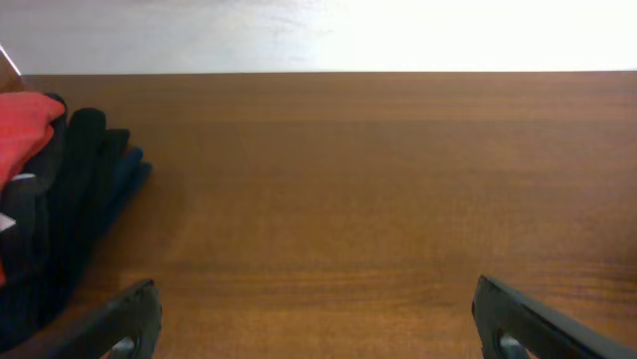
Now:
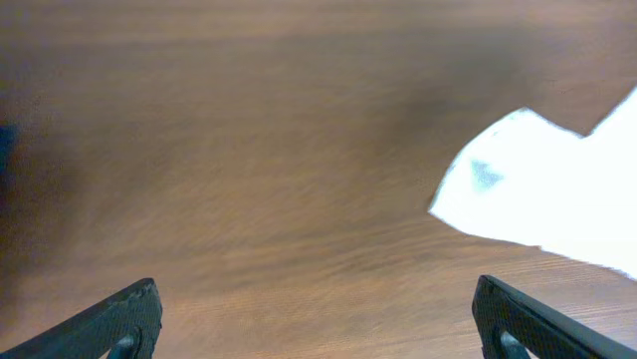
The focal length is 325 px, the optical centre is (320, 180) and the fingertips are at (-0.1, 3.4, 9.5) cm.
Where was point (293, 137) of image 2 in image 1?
[362, 188]
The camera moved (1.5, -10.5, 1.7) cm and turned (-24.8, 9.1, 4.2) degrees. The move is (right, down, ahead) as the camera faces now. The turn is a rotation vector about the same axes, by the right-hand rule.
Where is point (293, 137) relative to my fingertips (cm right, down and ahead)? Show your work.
Same point in image 1: (362, 188)
Lens distortion: small
With the camera's turn undone = (362, 188) rotated by (24.8, -9.1, -4.2) degrees = (306, 38)
Shift in y = 38 − 137 = -99 px
Pixels from centre = 38 − 180 = -142 px
Depth = (focal length × move down − pixels from centre × move ahead) ÷ shift = (325 × (-10.5) − (-142) × 1.7) ÷ (-99) = (-3412.5 − (-241.4)) ÷ (-99) = -3171.1 ÷ (-99) = 32.0 cm
Right of the camera = (x − centre x) × depth ÷ focal length = (293 − 320) × 32.0 ÷ 325 = -2.7 cm
Down from the camera = (y − centre y) × depth ÷ focal length = (137 − 180) × 32.0 ÷ 325 = -4.2 cm
From the fingertips = (right, down, depth) − fingertips = (-2.7, -4.2, 32.0) − (-0.1, 3.4, 9.5) = (-2.6, -7.6, 22.5) cm
Would the fingertips close on that exact spot? no
